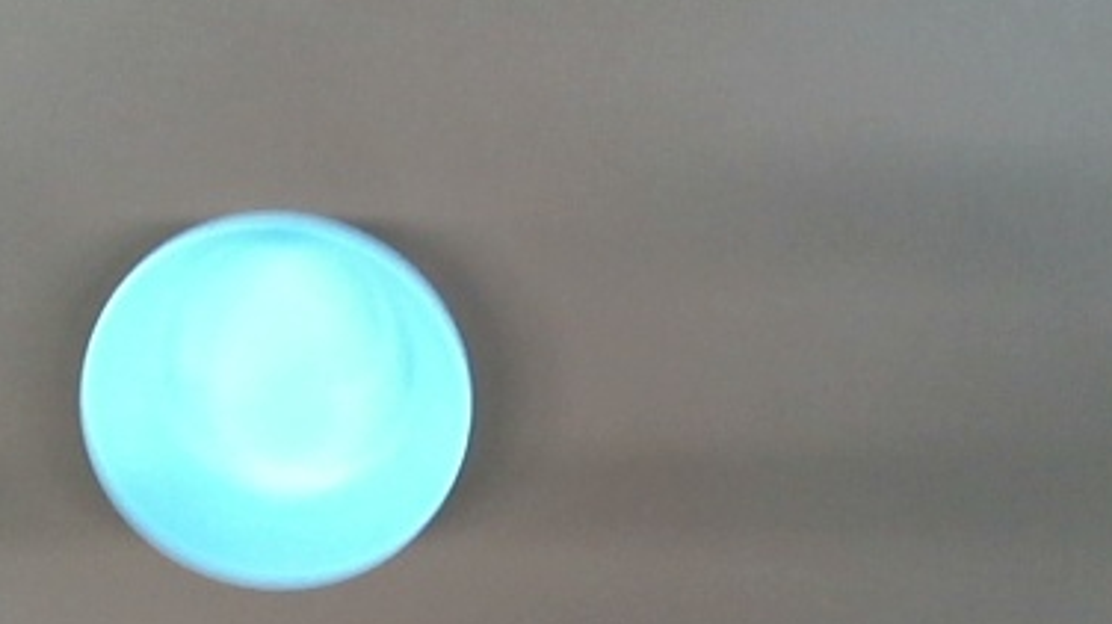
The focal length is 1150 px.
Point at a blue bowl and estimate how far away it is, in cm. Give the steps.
Pixel: (279, 400)
Edges: (81, 402), (471, 402)
Apparent size = 471 - 81 = 390 px
True size ≈ 12.1 cm
Distance = focal length × true size / apparent size = 1150 × 12.1 / 390 = 35.7 cm
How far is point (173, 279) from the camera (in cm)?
36.2
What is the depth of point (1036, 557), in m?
0.42
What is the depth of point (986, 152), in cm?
36.9
